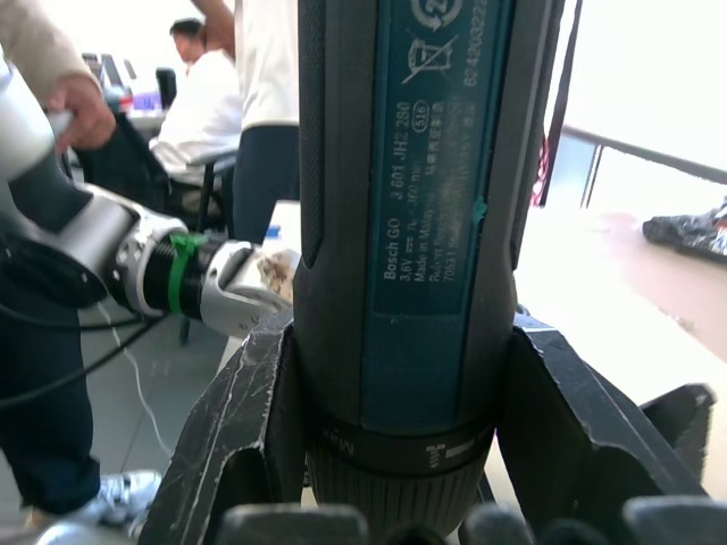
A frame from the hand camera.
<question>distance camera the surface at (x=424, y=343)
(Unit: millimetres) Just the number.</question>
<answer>65</answer>
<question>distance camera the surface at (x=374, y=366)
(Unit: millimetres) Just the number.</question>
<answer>67</answer>
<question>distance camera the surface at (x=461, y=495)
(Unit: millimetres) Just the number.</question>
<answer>83</answer>
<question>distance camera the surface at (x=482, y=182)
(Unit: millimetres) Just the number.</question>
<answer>59</answer>
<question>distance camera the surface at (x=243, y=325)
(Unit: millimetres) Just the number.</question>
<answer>275</answer>
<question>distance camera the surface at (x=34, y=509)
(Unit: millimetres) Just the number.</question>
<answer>820</answer>
